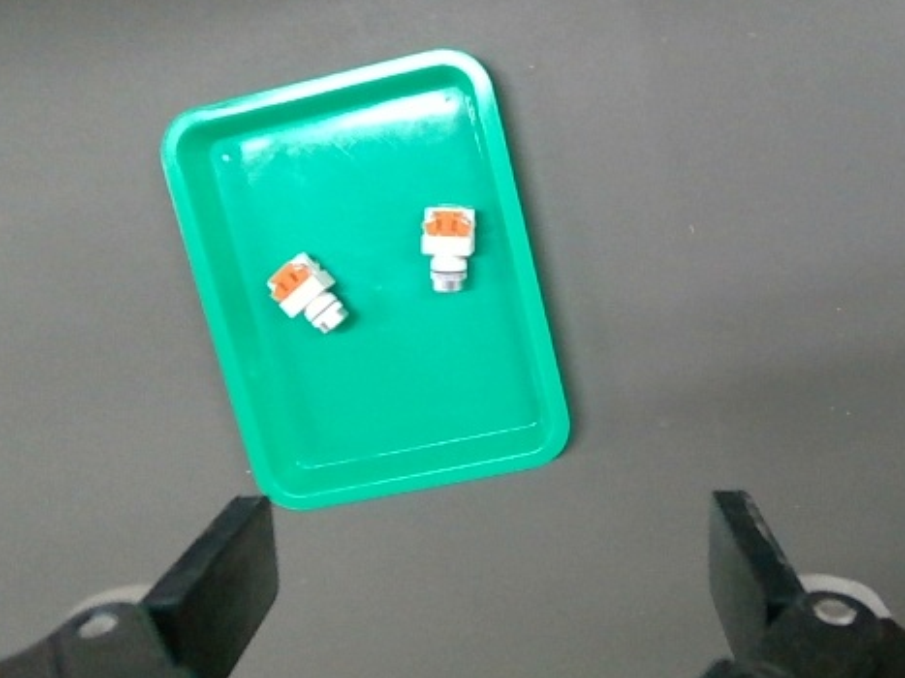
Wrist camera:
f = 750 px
Query: If the end effector travels 1 meter straight along where it's pointed, does it stop short of the green tray located at (x=524, y=297)?
1) Yes
2) No
Result: 2)
